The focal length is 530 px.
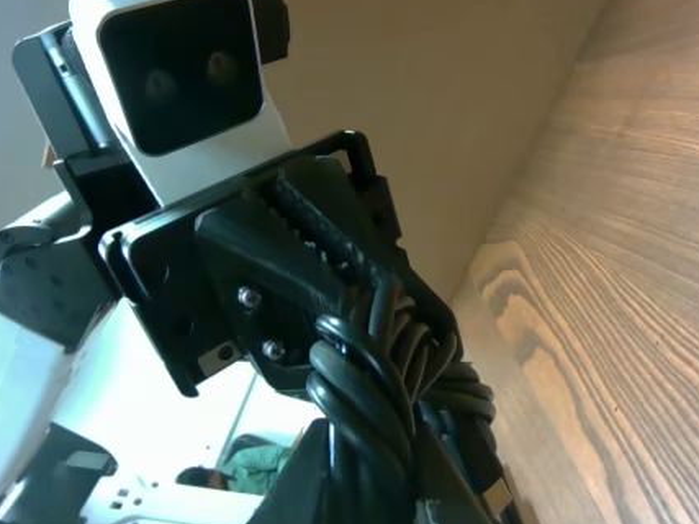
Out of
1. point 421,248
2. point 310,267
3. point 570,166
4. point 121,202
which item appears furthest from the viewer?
point 421,248

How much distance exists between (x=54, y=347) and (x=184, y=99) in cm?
20.5

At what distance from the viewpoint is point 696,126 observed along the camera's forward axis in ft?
1.462

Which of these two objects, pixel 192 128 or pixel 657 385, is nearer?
pixel 192 128

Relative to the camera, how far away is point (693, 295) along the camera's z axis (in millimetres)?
379

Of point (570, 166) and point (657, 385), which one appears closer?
point (657, 385)

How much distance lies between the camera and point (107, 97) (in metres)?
0.150

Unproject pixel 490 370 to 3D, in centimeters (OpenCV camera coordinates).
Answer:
(17.7, 13.6, 66.0)

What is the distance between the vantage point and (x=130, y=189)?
25.1 centimetres

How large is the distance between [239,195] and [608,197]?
496 millimetres

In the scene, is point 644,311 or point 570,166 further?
point 570,166

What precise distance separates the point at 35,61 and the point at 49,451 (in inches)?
12.11

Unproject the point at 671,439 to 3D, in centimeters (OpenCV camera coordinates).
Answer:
(21.9, 12.1, 35.0)

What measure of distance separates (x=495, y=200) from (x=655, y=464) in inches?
21.76

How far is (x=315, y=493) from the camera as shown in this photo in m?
0.067

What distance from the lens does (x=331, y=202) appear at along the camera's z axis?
0.151m

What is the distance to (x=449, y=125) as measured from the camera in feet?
2.681

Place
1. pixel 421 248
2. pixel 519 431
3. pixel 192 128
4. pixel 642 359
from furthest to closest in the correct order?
pixel 421 248, pixel 519 431, pixel 642 359, pixel 192 128

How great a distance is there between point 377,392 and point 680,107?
529mm

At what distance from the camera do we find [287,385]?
0.164 metres

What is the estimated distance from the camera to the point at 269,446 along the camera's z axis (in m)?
2.631

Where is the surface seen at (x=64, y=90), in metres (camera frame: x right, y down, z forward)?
(-0.120, -0.072, 0.227)

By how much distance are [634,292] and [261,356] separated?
15.40 inches
